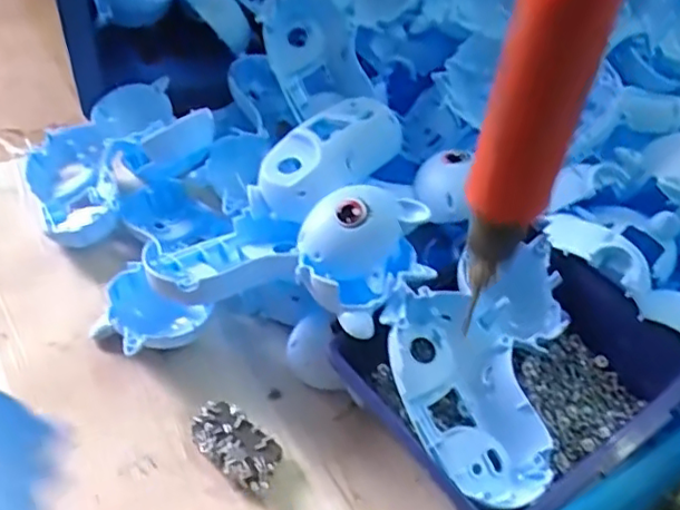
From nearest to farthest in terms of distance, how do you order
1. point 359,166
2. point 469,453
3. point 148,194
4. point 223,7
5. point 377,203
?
point 469,453 < point 377,203 < point 359,166 < point 148,194 < point 223,7

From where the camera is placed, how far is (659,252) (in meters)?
0.405

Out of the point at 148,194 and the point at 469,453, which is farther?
the point at 148,194

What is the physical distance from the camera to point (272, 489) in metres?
0.376

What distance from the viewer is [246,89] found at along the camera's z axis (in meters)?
0.556

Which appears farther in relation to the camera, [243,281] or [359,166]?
[359,166]

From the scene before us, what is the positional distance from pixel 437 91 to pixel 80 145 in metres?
0.286

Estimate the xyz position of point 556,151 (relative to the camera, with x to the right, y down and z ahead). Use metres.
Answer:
(0.081, -0.039, 0.254)

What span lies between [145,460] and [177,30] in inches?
20.93

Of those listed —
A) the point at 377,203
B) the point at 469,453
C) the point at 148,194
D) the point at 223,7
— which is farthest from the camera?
the point at 223,7

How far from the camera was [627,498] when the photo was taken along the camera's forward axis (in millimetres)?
327

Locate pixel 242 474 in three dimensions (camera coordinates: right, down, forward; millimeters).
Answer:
(-53, 120, 367)

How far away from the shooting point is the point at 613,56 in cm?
53.7

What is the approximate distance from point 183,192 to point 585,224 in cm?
29.6

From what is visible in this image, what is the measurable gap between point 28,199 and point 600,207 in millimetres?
405

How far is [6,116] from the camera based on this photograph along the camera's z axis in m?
0.732

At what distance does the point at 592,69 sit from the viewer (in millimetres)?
231

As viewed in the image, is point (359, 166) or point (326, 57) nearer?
point (359, 166)

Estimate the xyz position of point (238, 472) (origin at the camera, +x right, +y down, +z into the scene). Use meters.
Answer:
(-0.055, 0.118, 0.368)

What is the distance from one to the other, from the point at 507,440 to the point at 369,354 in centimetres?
9.2

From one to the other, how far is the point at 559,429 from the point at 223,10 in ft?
1.453

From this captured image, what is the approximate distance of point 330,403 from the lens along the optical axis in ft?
1.382

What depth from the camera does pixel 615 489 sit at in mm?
326
